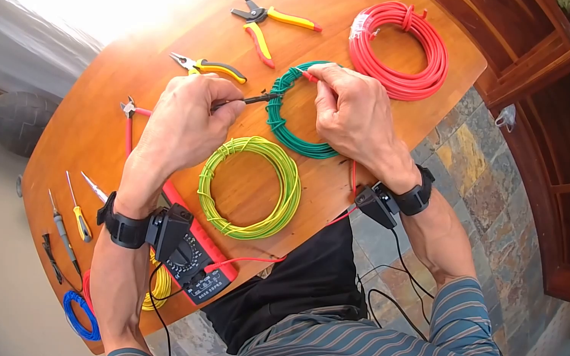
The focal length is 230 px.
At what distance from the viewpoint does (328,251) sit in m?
0.494

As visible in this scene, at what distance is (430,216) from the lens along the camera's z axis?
24.2cm

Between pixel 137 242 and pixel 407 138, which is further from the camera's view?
pixel 407 138

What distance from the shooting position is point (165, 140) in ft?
0.592

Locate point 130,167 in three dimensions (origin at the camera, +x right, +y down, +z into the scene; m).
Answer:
(-0.140, -0.007, 0.178)

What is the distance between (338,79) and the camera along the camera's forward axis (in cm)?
22.6

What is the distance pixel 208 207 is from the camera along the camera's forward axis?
0.304 metres

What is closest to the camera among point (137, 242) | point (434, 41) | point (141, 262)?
point (137, 242)

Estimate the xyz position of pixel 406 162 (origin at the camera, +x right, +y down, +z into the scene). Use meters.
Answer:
(0.135, -0.015, 0.236)

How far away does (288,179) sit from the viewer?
0.301m

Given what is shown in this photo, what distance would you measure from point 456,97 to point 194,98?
40.0 cm

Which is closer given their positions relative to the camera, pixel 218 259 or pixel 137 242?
pixel 137 242

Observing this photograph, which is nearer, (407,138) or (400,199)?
(400,199)

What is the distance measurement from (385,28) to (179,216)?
0.418 meters

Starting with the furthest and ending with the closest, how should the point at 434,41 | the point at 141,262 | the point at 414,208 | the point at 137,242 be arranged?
the point at 434,41 → the point at 414,208 → the point at 141,262 → the point at 137,242

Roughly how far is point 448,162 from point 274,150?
3.611ft

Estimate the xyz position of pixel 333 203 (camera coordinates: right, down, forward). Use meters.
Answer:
(0.066, 0.035, 0.310)

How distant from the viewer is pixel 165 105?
0.609ft

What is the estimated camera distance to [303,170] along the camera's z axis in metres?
0.316

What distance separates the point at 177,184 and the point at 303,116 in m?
0.214

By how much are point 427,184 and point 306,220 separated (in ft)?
0.535

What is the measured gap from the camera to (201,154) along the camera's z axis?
207mm

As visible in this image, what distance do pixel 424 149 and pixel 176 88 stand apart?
113.9 centimetres
